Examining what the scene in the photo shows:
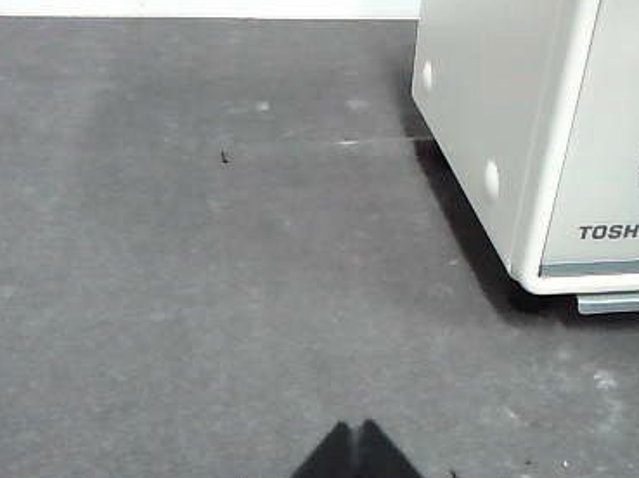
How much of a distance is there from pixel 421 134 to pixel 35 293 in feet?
0.861

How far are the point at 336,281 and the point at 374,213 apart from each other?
0.066m

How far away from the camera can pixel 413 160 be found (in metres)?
0.474

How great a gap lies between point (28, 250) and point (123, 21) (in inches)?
13.76

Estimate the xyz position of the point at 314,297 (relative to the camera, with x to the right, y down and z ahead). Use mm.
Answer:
(-2, 26, 353)

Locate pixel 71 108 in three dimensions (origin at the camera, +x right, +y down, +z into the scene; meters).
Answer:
(-0.159, -0.084, 0.519)

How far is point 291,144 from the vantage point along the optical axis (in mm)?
487

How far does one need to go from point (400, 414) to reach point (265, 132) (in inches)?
10.04

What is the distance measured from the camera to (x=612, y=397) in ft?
0.995

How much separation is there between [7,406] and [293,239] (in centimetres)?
15.6

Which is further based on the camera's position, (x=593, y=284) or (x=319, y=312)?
(x=319, y=312)

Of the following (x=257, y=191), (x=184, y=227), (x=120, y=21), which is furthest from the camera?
(x=120, y=21)

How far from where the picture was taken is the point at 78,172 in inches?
17.52

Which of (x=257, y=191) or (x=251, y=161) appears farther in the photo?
(x=251, y=161)

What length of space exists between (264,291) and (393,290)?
0.059m

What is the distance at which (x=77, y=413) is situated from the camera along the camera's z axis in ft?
0.947

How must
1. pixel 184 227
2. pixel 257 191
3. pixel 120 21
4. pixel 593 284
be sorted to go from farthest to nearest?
pixel 120 21 → pixel 257 191 → pixel 184 227 → pixel 593 284

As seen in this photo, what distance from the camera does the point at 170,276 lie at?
36.3cm

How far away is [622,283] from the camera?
0.318 m

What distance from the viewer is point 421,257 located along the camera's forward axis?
0.384 meters

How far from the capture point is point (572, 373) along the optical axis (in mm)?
314

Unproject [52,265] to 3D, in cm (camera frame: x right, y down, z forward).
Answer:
(-12.2, 1.2, 36.7)

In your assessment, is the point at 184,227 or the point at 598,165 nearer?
the point at 598,165
